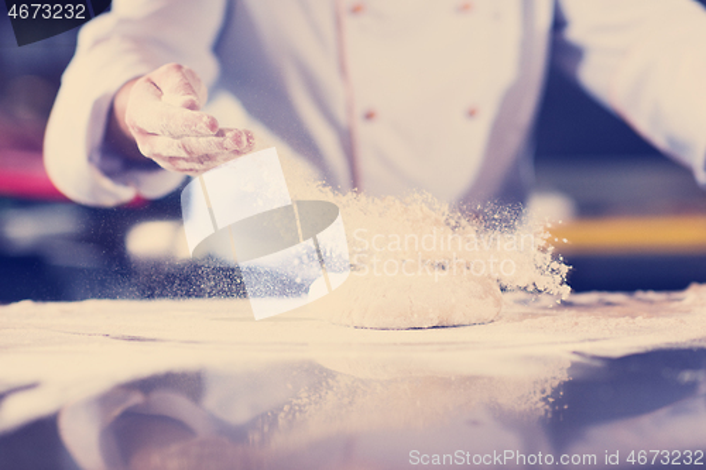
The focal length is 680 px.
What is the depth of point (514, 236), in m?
0.958
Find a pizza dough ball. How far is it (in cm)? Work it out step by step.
Position in the image: (410, 301)
Opposite edges: (311, 304), (501, 298)
Size in pixels = √((501 − 311)² + (304 − 298)²) = 190 px
Physical size ≈ 21.0 cm
Depth = focal length × physical size ÷ size in pixels = 680 × 21.0 ÷ 190 = 75.2 cm
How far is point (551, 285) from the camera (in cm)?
90.6
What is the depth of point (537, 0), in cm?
101.5
